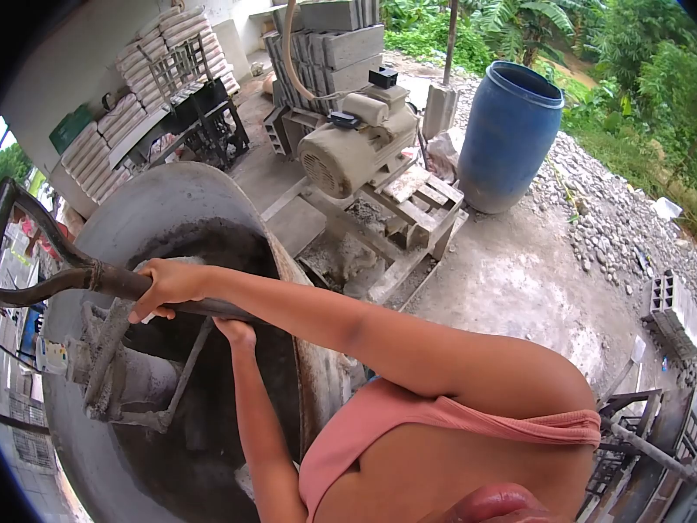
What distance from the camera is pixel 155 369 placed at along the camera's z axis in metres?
0.64

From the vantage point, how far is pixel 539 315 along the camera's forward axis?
4.161ft

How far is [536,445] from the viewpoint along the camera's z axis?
105 millimetres

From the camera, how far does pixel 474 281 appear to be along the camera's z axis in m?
1.44

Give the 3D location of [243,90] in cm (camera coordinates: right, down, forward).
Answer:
(-141.4, -222.6, 278.1)

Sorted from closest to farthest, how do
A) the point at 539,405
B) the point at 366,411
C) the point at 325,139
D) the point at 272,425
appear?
the point at 539,405 → the point at 366,411 → the point at 272,425 → the point at 325,139

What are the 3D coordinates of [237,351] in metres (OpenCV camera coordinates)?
(-0.199, 0.154, 0.427)

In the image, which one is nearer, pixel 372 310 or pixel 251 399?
pixel 372 310

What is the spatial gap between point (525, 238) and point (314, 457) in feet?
5.88

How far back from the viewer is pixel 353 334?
1.089 feet

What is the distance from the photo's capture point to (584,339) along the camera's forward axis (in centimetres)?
114.1

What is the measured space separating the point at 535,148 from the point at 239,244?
4.648 ft

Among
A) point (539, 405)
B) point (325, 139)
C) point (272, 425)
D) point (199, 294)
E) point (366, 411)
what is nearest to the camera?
point (539, 405)

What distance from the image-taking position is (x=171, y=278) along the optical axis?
0.897 ft

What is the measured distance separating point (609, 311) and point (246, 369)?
212.8 centimetres

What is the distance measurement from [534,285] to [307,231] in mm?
1497

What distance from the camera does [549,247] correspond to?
4.741 feet

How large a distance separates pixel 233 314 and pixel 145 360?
49.5 centimetres

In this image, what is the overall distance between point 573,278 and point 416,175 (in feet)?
4.43

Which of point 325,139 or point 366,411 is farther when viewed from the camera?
point 325,139

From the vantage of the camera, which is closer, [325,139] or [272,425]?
[272,425]

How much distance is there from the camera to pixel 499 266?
144.1cm

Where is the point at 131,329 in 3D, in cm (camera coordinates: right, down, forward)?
(-98.7, 28.1, 88.1)
